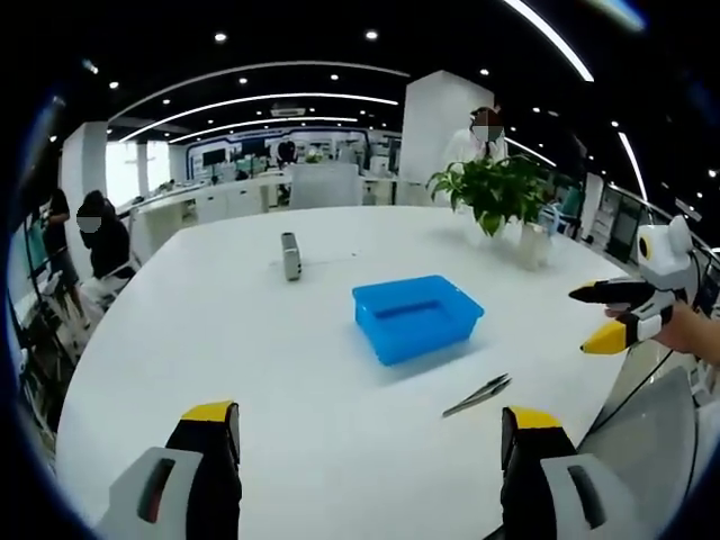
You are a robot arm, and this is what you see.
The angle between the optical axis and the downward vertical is 63°.
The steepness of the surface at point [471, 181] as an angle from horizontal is 78°.
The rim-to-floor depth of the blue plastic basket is 5 centimeters.
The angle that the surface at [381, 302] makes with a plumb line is 10°.
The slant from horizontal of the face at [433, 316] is 1°.
